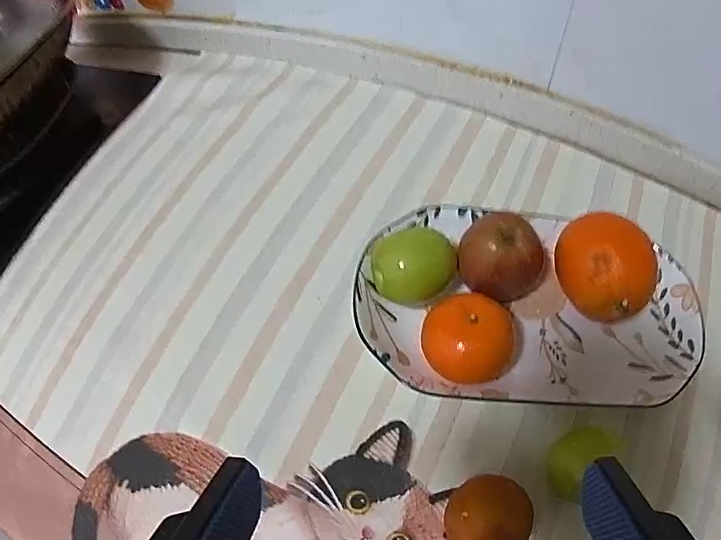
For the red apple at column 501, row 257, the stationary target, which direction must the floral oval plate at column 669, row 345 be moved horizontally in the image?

left

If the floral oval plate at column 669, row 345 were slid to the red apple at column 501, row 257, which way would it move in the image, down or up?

up

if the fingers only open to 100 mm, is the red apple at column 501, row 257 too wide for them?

No

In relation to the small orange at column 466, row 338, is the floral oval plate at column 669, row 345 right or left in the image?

right

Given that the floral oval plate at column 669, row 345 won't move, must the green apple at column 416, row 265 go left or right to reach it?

right

